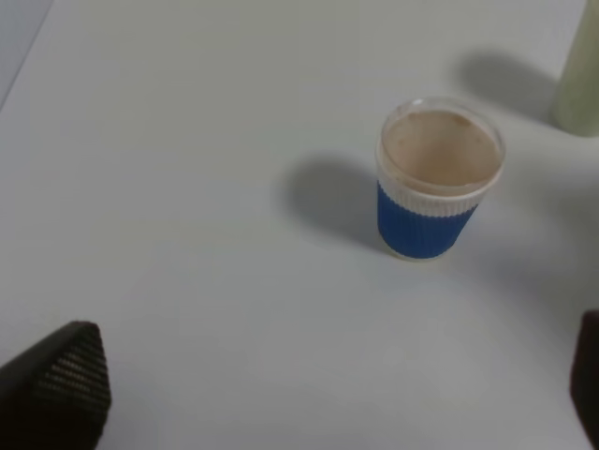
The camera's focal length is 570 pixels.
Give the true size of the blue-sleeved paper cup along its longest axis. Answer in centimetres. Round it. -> 11 cm
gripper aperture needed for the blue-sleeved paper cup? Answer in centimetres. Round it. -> 7 cm
